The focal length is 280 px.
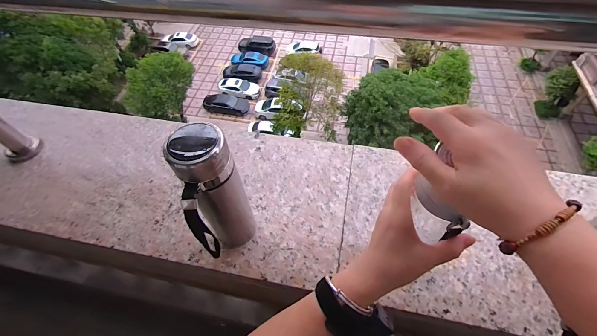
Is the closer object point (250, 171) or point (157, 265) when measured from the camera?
point (250, 171)

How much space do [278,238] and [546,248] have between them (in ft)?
1.16

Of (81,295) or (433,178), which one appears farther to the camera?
(81,295)

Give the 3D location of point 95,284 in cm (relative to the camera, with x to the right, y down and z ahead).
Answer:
(-101.9, 58.5, 142.5)

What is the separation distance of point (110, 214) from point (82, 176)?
4.85 inches

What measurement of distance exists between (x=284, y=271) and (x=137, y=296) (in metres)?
1.34

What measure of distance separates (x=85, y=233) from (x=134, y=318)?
123.6 cm

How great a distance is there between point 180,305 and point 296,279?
4.275ft

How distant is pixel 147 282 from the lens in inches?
55.76

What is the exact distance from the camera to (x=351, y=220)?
49.1 cm

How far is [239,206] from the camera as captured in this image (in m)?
0.40

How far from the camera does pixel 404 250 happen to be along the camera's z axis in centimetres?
30.2

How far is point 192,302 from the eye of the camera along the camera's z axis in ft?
4.81

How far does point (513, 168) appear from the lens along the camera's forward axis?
0.680 feet

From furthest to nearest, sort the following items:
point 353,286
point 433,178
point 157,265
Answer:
point 157,265 > point 353,286 > point 433,178

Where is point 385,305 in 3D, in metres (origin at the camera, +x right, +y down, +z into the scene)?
(0.127, 0.200, 0.413)

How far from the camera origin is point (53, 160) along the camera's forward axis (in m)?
0.60

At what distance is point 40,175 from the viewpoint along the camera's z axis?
573mm

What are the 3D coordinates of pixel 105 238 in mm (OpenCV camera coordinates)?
(-331, 120, 488)

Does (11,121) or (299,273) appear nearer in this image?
(299,273)

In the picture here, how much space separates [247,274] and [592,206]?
59.4 cm

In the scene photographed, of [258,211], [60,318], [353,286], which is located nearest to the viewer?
[353,286]

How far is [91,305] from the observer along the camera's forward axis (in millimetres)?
1413
